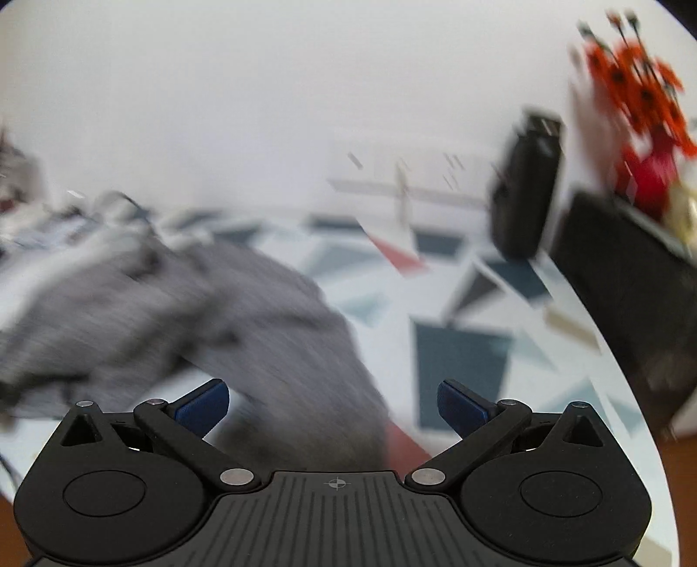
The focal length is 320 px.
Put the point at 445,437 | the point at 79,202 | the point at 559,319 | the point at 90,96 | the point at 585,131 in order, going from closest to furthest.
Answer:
the point at 445,437
the point at 559,319
the point at 585,131
the point at 90,96
the point at 79,202

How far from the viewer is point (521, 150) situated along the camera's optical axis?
405 millimetres

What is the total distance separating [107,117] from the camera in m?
0.549

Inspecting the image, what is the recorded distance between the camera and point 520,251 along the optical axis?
1.554 ft

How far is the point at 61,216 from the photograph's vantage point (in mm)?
653

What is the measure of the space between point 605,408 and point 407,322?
24.0 cm

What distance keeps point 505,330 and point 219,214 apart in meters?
0.549

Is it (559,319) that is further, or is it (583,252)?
(583,252)

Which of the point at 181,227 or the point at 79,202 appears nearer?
the point at 181,227

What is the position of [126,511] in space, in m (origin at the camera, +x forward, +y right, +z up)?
(0.039, -0.036, -0.037)

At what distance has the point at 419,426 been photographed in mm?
231

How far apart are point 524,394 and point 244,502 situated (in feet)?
0.930

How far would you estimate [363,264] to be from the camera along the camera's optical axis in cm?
44.6

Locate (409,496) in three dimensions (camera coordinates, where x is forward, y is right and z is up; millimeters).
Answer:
(52, 14, -36)

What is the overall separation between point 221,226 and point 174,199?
0.674 feet

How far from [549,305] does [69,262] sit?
0.789 meters

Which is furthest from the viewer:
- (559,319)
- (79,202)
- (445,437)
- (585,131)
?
(79,202)

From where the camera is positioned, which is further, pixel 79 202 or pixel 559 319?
pixel 79 202

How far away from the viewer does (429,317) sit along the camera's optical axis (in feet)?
1.147

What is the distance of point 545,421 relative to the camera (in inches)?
3.08

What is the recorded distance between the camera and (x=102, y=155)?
2.000 feet

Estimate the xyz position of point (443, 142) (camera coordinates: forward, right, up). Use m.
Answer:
(0.495, 0.189, 0.278)

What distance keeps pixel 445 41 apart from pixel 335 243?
40.8 centimetres
